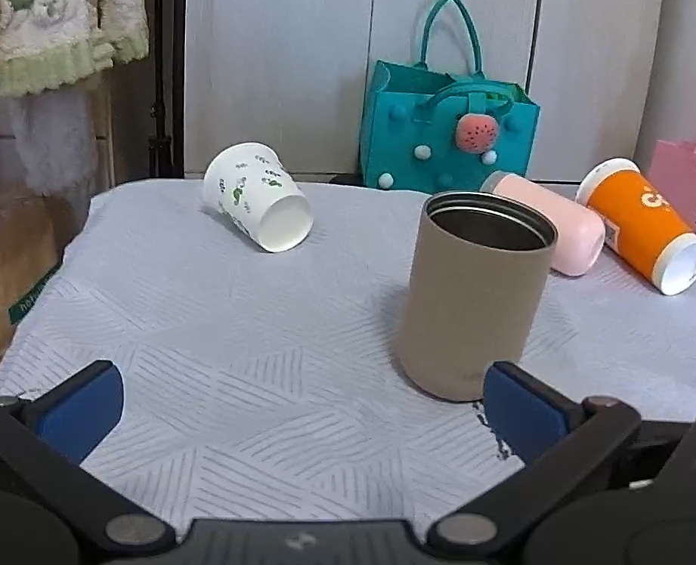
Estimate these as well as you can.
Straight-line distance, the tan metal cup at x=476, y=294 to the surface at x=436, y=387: 2.6in.
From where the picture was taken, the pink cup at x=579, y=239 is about 17.5in away.
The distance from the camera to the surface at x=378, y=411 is 12.0in.
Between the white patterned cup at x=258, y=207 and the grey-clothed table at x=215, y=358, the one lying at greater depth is the white patterned cup.
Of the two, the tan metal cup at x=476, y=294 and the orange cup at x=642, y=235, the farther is the orange cup.
